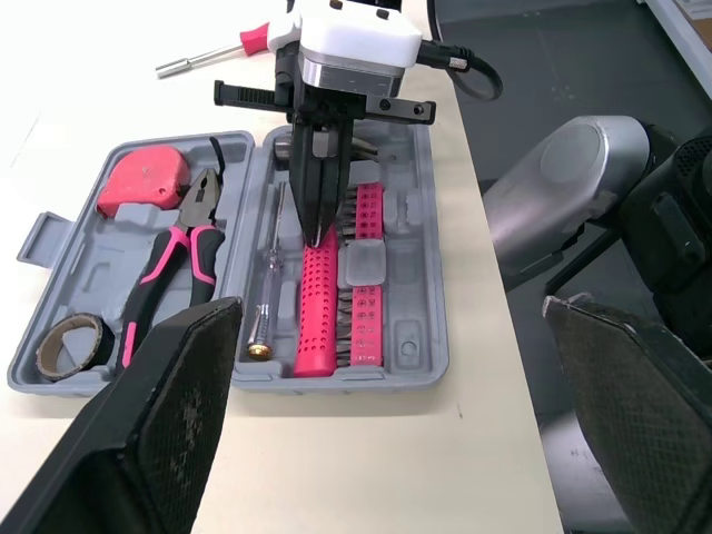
Pick the nearer of the spot at (x=25, y=154) and the spot at (x=425, y=174).
The nearer one is the spot at (x=425, y=174).
Is there a tape roll in view?
Yes
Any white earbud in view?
No
what depth is the spot at (x=167, y=75) at
Close to 413 millimeters.
Compare the depth of the red tape measure and the spot at (x=175, y=70); which is closer to the camera?
the red tape measure
